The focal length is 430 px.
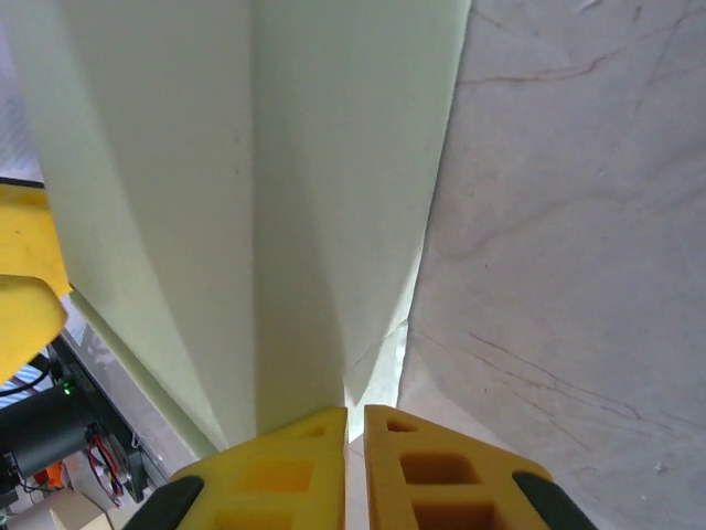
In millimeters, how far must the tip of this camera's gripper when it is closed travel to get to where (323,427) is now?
16

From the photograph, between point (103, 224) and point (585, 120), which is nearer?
point (585, 120)

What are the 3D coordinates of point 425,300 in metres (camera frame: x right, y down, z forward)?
(0.017, 0.008, 0.095)

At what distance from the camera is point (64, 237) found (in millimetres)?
136

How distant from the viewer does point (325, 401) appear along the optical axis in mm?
83

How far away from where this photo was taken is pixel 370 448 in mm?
71

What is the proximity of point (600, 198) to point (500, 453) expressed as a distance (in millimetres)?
42

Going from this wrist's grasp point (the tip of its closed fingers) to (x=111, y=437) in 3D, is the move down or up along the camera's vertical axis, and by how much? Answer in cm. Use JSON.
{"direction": "down", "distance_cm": 10.4}

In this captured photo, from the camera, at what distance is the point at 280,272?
6.2cm

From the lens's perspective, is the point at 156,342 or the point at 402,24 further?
the point at 156,342

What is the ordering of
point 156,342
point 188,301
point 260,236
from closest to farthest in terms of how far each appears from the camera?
1. point 260,236
2. point 188,301
3. point 156,342

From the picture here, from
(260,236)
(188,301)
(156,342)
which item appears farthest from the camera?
(156,342)

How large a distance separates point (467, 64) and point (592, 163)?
0.026 m

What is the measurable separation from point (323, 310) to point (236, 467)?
27 mm

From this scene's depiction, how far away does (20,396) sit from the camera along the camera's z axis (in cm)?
40.1

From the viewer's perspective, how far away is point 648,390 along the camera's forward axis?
0.069 m

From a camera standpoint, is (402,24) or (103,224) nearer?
(402,24)

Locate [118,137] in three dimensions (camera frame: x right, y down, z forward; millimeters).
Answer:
(-42, -24, 79)

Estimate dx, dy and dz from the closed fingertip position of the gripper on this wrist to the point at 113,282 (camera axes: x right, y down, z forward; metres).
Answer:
(-0.062, -0.031, 0.018)

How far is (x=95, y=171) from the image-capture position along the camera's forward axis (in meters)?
0.094

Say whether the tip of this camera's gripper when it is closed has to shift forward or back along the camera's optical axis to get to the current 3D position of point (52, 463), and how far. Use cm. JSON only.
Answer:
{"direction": "forward", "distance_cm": 26.9}

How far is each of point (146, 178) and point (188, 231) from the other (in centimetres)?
1.5

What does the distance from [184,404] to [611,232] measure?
9.1cm

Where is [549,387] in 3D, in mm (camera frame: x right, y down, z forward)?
(38, 22, 80)

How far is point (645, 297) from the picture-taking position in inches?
2.56

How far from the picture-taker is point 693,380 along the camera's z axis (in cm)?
6.4
